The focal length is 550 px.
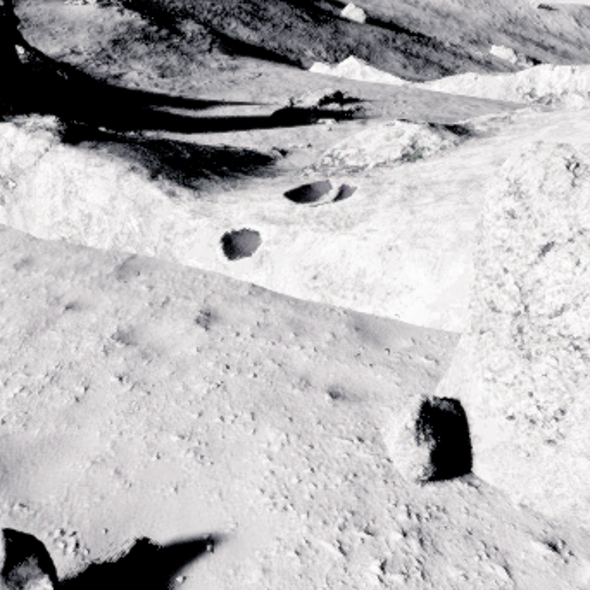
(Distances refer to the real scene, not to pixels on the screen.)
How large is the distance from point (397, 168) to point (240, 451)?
627 cm

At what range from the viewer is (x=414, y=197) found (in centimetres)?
788

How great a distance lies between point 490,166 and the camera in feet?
27.3

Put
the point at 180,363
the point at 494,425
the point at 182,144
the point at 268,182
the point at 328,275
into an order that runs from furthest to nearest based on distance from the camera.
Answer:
the point at 182,144, the point at 268,182, the point at 328,275, the point at 180,363, the point at 494,425

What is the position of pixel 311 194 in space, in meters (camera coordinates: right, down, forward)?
(0.27, -1.82, 9.89)

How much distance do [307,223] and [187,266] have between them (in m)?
2.13

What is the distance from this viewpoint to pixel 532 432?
393 centimetres

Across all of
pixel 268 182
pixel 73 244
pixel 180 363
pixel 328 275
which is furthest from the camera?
pixel 268 182

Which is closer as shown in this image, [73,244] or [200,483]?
[200,483]

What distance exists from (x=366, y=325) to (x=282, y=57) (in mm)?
60936

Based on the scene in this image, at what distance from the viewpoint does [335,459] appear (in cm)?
467

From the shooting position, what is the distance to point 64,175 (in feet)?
33.7

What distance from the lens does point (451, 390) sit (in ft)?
15.7

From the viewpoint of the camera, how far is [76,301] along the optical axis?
310 inches

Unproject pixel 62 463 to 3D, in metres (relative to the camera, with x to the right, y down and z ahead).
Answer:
(-2.13, 1.53, 4.94)

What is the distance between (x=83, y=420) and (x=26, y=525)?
4.22 ft

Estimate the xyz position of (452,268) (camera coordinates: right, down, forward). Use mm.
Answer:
(1799, -315, 6471)

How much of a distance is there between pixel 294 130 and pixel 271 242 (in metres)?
13.3

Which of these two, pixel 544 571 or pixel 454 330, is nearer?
pixel 544 571

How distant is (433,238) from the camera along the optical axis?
22.3 ft

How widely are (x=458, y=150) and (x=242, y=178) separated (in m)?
4.52

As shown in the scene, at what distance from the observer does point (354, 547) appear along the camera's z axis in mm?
3878

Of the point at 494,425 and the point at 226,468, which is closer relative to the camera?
the point at 494,425
